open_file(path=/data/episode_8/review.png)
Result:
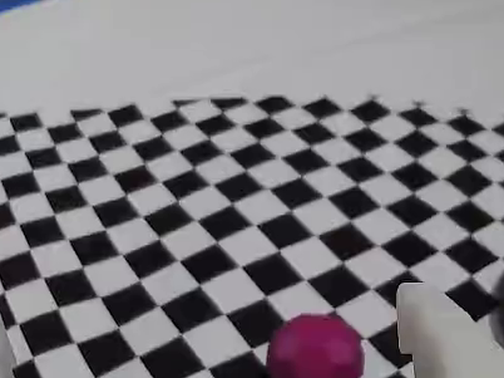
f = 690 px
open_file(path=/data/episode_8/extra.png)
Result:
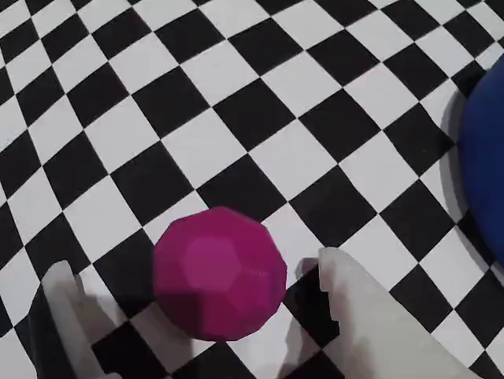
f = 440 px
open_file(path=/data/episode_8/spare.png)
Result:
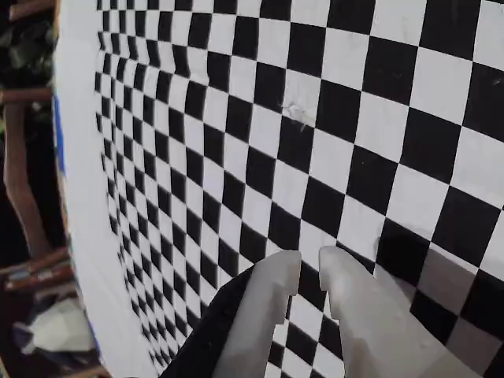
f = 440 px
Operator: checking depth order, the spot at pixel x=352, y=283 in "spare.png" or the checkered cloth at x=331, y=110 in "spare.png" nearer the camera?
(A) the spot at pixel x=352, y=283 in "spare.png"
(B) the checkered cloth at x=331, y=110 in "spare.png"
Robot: A
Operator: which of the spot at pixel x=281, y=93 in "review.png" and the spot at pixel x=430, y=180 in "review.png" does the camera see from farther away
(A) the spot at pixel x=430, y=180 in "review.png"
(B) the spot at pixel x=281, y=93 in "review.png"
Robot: B
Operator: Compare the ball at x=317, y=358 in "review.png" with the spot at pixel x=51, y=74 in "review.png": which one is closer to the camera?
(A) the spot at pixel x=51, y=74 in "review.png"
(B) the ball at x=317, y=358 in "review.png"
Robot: B
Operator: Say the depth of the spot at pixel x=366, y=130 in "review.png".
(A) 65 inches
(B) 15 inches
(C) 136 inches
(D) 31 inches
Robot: B
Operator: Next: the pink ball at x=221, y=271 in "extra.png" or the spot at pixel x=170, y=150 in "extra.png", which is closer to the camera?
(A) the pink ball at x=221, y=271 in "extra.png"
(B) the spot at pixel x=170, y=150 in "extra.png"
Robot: A
